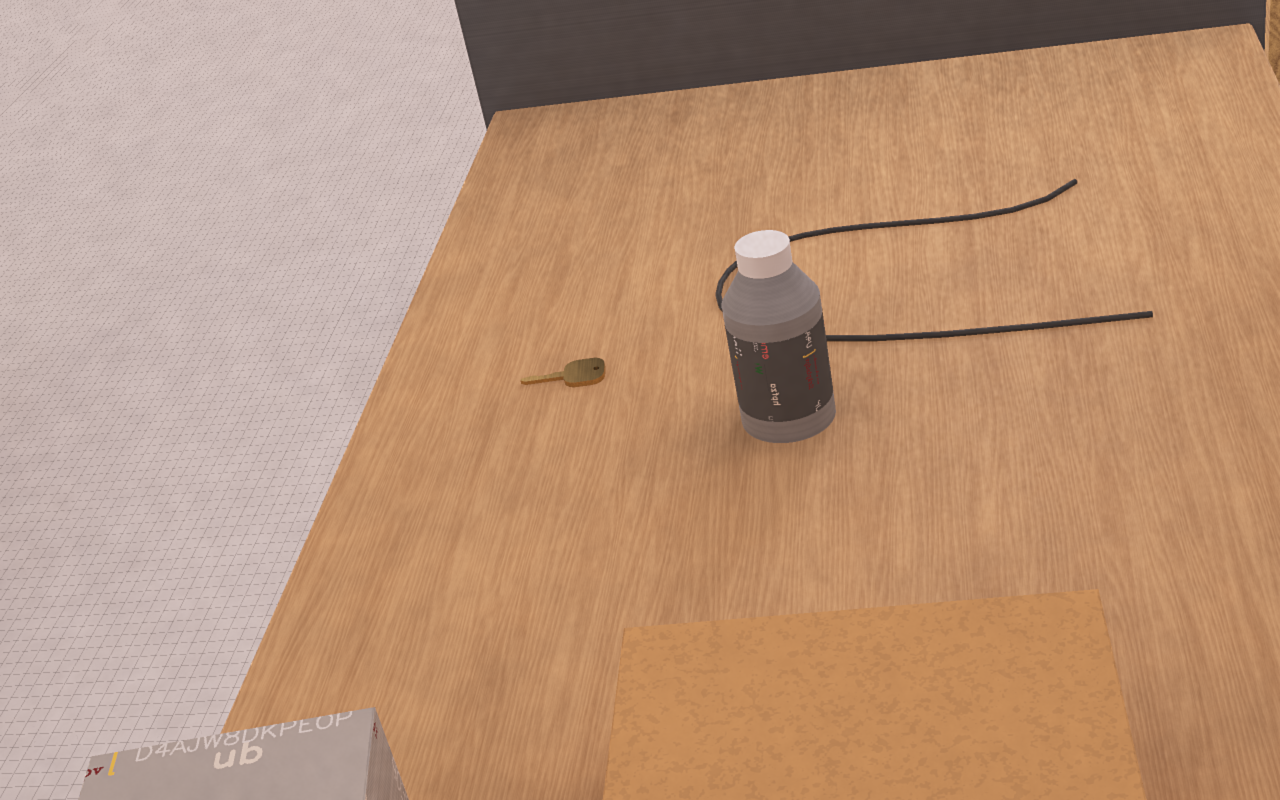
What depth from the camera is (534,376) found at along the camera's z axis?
1.044 meters

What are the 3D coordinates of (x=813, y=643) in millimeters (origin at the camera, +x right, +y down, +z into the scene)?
(71, 100, 685)

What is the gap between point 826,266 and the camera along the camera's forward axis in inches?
43.27

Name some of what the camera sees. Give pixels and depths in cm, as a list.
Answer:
- bottle [777,343]: 90.6 cm

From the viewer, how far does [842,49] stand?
4.410ft

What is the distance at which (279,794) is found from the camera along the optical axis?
2.188 ft

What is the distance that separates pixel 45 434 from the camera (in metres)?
2.651

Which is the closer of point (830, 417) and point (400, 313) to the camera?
point (830, 417)

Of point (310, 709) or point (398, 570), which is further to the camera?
point (398, 570)

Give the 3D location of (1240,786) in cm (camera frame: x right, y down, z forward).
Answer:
(24.9, 16.0, 68.8)

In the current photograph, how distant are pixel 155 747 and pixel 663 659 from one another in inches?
8.60

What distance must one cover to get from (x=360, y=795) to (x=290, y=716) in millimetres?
180

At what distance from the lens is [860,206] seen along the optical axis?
1.159 m

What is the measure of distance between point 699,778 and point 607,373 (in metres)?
0.437

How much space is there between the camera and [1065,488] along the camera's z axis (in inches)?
34.12

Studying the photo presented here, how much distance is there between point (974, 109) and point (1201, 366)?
38.2 centimetres

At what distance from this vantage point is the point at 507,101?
1406mm

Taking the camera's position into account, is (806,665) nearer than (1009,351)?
Yes
